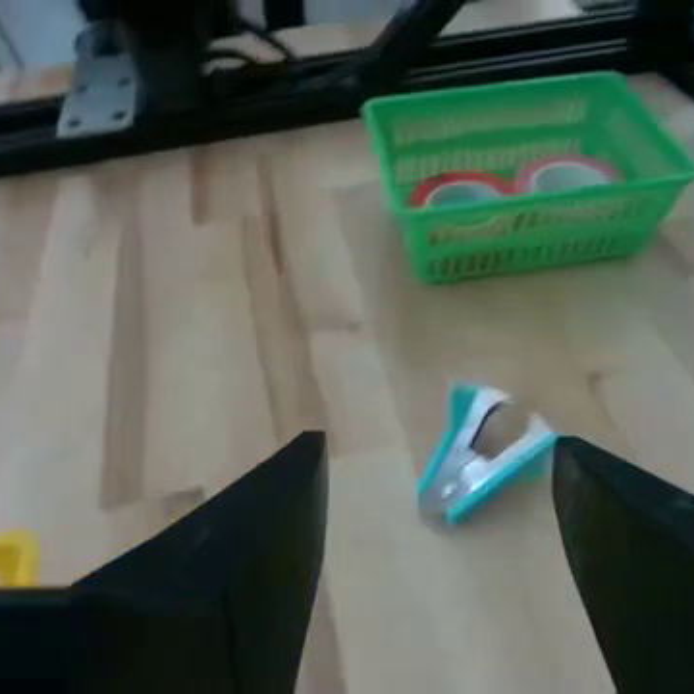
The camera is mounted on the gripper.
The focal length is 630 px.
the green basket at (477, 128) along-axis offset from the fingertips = 32.1 cm
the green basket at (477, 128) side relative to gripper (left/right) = Right
